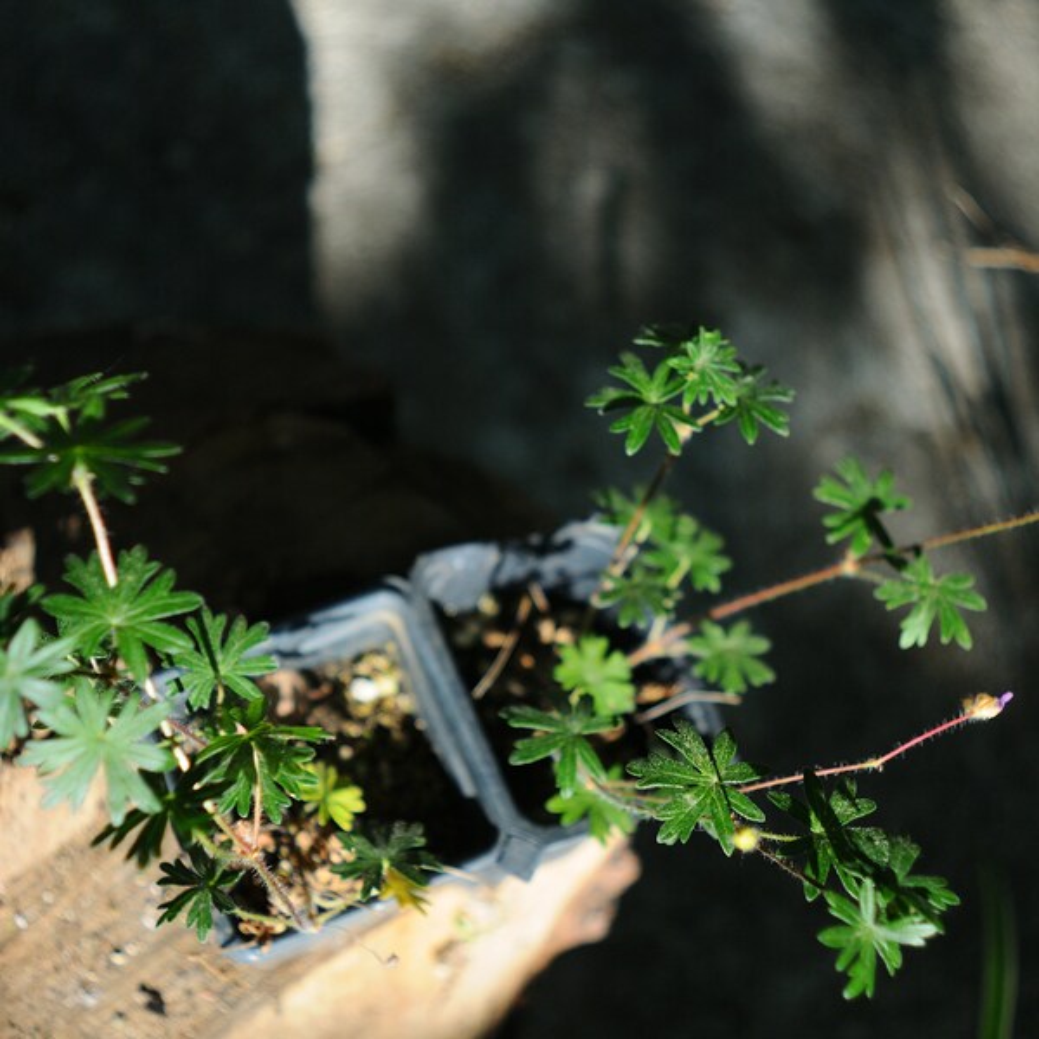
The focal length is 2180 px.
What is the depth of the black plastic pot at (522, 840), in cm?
70.1
